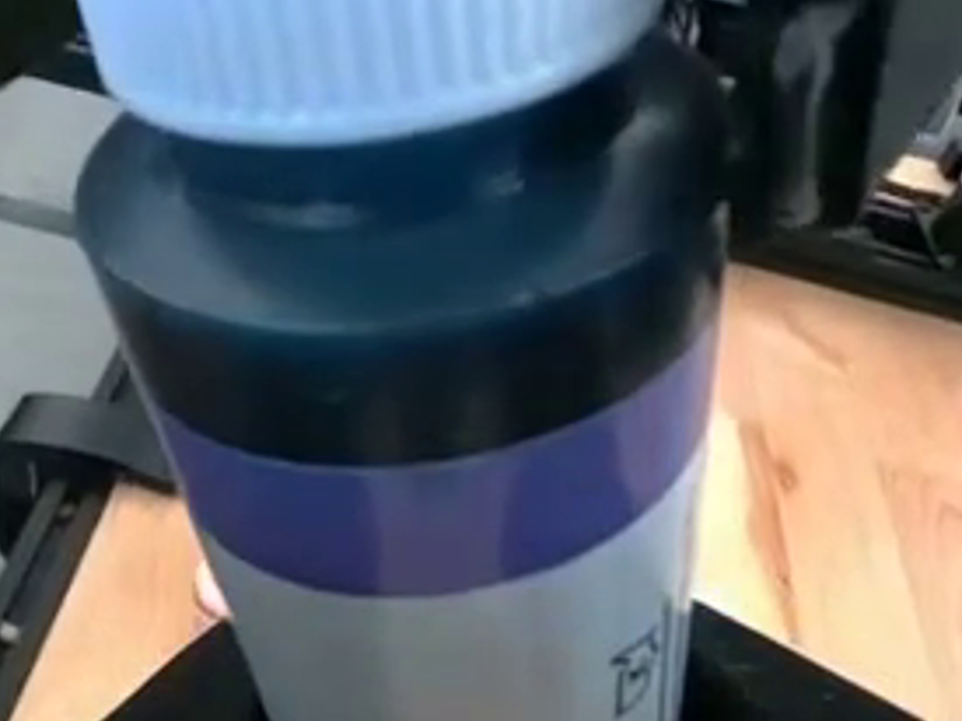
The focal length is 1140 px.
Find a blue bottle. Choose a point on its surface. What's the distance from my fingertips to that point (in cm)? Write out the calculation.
Where the fingertips would meet: at (474, 633), depth ≈ 10.9 cm
Blue bottle: at (400, 222), depth ≈ 5.3 cm
Ahead = object depth - fingertip depth = 5.3 - 10.9 = -5.6 cm
Right of the fingertips ≈ -0.9 cm
Down from the fingertips ≈ -2.9 cm
Straight-line distance = √(ahead² + right² + down²) = √((-5.6)² + (-0.9)² + (-2.9)²) = 6.4 cm
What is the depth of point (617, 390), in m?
0.056
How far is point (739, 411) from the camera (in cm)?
46.4
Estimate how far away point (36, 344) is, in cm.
167.8
